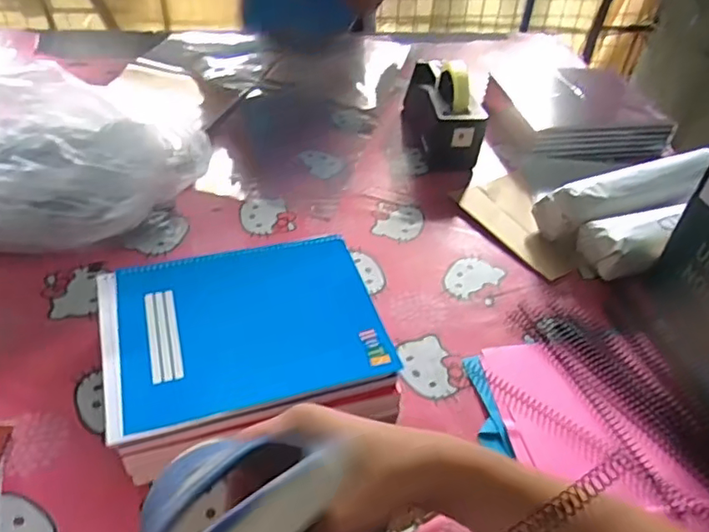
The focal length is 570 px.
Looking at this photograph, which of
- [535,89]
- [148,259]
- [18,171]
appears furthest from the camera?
[535,89]

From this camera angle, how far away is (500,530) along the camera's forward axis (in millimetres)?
317

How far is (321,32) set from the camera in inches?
46.53

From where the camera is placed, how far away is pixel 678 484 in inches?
20.70

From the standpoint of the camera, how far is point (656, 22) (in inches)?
80.12

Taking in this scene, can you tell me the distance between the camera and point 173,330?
557mm

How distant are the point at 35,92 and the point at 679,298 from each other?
79.8 centimetres

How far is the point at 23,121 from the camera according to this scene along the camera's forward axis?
713 millimetres

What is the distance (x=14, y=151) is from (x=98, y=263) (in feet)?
0.500

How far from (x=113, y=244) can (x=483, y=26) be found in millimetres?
1645

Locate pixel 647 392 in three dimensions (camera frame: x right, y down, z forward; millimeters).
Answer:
(311, 134, 609)

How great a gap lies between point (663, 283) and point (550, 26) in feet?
5.357

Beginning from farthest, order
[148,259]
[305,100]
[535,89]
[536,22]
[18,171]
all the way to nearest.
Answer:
[536,22], [535,89], [305,100], [148,259], [18,171]

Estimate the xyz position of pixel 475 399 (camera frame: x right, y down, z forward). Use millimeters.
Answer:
(125, 137, 590)

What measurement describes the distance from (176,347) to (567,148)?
781 mm

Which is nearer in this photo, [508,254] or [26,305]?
[26,305]

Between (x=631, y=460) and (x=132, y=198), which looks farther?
(x=132, y=198)

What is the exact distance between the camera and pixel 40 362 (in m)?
0.586

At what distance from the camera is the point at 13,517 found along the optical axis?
474 millimetres

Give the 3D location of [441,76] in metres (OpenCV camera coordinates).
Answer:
(0.137, -0.298, 0.900)

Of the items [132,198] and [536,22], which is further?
[536,22]

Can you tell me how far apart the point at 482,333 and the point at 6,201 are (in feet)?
1.829

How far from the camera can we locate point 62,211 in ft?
2.164
